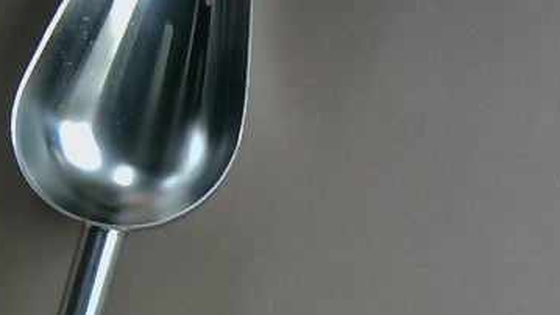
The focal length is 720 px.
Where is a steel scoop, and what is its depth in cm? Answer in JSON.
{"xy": [130, 102], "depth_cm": 32.5}
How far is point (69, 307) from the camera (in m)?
0.300
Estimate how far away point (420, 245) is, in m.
0.348
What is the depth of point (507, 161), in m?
0.347
